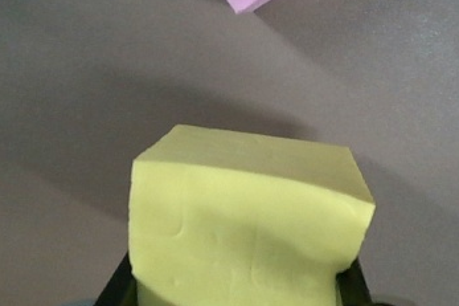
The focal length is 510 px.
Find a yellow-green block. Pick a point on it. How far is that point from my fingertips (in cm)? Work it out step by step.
Where the fingertips would meet: at (241, 266), depth ≈ 16.4 cm
Yellow-green block: at (248, 223), depth ≈ 13.0 cm
Ahead = object depth - fingertip depth = 13.0 - 16.4 = -3.4 cm
Right of the fingertips ≈ 0.4 cm
Down from the fingertips ≈ -2.3 cm
Straight-line distance = √(ahead² + right² + down²) = √((-3.4)² + 0.4² + (-2.3)²) = 4.1 cm
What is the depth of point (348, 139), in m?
0.22
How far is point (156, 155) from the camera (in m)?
0.14
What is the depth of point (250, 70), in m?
0.22
